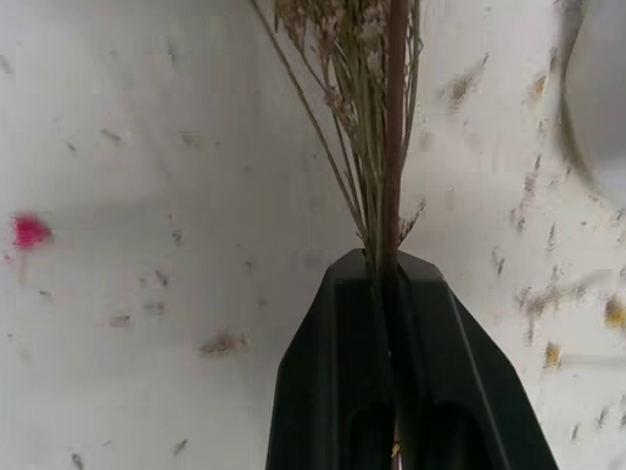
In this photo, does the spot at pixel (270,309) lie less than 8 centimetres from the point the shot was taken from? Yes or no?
no

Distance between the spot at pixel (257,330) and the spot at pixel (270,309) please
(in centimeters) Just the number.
0.6

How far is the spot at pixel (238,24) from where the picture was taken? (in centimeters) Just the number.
10.3

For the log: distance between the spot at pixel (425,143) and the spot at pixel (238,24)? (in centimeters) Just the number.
5.2

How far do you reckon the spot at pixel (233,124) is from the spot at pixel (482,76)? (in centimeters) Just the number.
6.6

